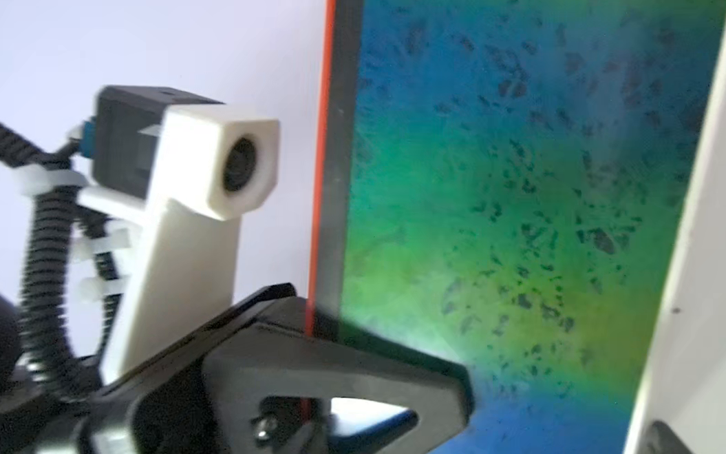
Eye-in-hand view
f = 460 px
[request] Tell me how far into the scene the surface at (586, 429) sits, measured from the camera. [cm]
[reply] 12.3 cm
[request] Tell me how far into the scene the surface at (635, 224) sits, measured from the camera. [cm]
[reply] 10.7 cm
[request] Tell me how far into the scene the surface at (473, 136) sits, measured from the camera. [cm]
[reply] 12.1 cm
[request] Tell me how far into the scene the surface at (573, 202) sits, measured from the camera. [cm]
[reply] 11.4 cm
[request] Tell me how far into the scene the surface at (641, 50) sits, measured from the camera. [cm]
[reply] 9.9 cm
[request] Tell me how far into the scene the surface at (530, 52) sits, measured from the camera. [cm]
[reply] 11.1 cm
[request] Tell me the distance from the viewpoint to the surface at (113, 350). [cm]
[reply] 14.7 cm
